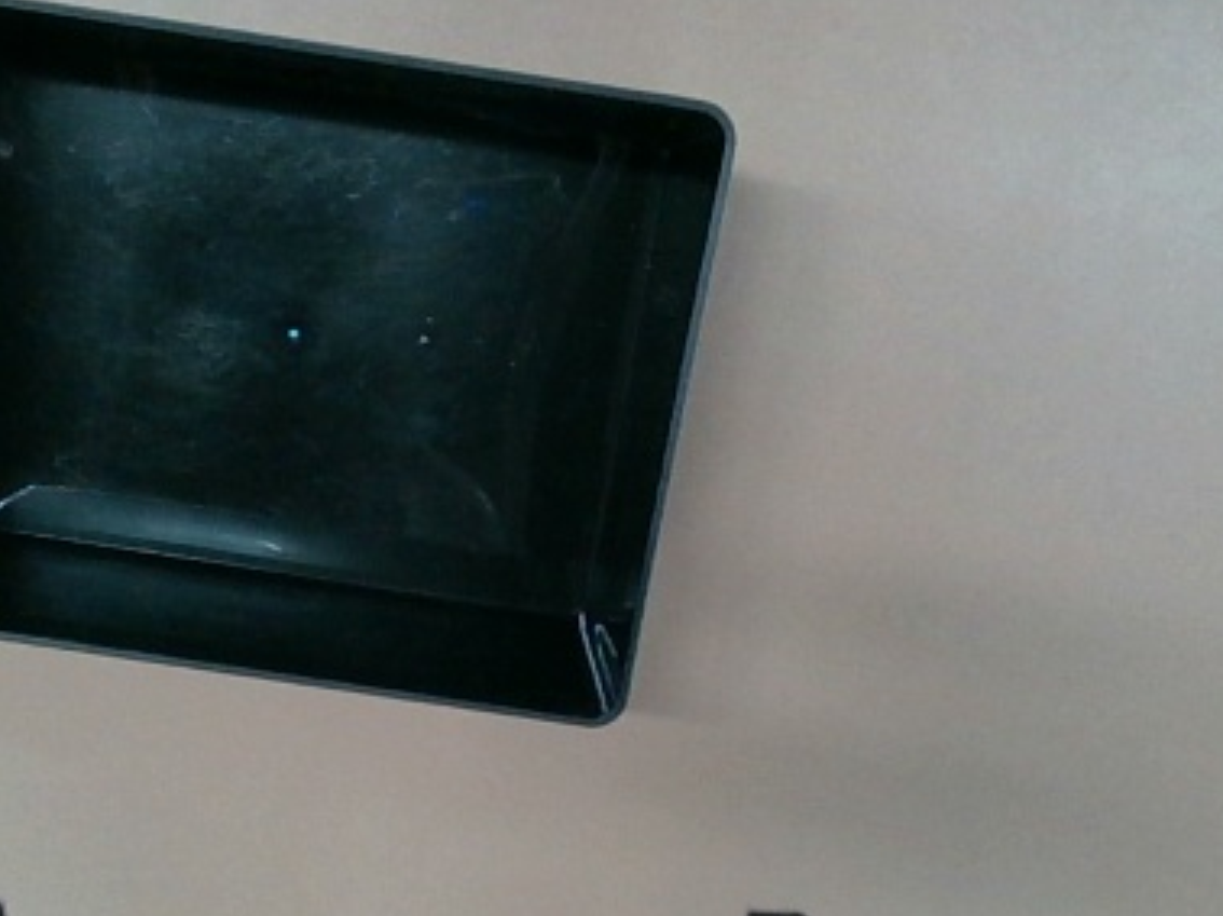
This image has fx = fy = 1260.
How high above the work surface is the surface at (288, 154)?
The surface at (288, 154) is 1.5 centimetres above the work surface.

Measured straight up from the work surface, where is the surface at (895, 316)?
Measured up from the work surface, the surface at (895, 316) is at 0.0 centimetres.

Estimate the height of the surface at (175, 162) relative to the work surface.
Relative to the work surface, the height of the surface at (175, 162) is 1.5 centimetres.

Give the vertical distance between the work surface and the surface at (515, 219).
The surface at (515, 219) is 1.5 centimetres above the work surface.

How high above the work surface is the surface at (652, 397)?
Measured up from the work surface, the surface at (652, 397) is at 3.1 centimetres.

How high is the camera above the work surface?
The lens's height over the work surface is 56.1 centimetres.

